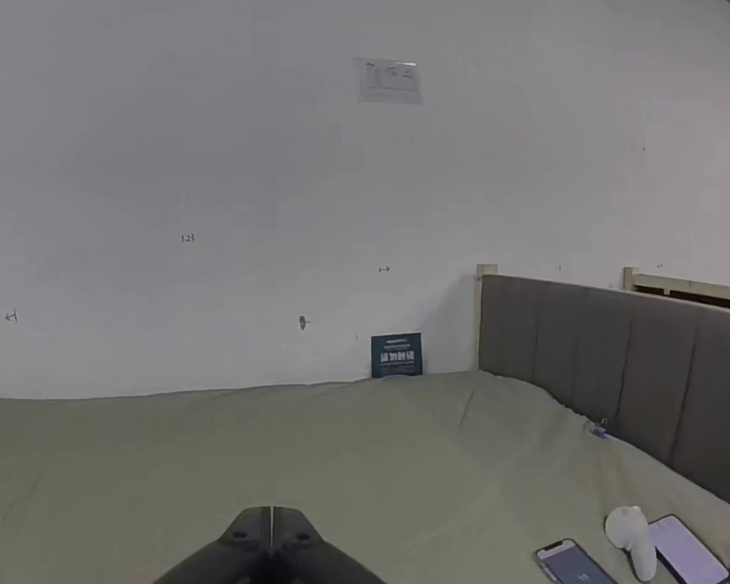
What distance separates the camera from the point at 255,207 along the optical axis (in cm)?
119.4

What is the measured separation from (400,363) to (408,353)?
4.1 cm

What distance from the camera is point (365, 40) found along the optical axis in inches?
49.43

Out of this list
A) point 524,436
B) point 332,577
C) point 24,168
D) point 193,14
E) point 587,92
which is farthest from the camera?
point 587,92

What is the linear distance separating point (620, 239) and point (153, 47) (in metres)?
1.944

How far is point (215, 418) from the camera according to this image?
2.982 feet

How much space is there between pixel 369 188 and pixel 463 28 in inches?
30.51

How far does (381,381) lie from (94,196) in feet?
3.462

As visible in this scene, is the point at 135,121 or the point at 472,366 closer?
the point at 135,121

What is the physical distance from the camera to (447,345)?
1.408 meters

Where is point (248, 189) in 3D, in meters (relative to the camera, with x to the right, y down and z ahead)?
(-0.339, -0.314, 1.184)

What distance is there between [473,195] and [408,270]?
14.35 inches

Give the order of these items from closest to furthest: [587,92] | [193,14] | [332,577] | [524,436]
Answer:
1. [332,577]
2. [524,436]
3. [193,14]
4. [587,92]

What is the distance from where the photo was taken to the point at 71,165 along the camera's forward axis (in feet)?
3.321

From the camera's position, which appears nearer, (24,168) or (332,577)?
(332,577)

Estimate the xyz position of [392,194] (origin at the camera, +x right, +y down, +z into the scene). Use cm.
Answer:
(9.3, -31.2, 131.5)

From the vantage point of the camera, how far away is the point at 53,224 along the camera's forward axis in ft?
3.308

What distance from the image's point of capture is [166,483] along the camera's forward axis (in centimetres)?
59.3

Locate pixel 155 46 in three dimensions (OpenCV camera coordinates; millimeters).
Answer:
(-618, -814, 1057)

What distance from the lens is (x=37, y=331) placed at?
1010 mm

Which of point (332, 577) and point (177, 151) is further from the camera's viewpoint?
point (177, 151)

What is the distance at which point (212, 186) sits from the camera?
45.29 inches

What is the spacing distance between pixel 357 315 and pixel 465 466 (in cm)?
69.9
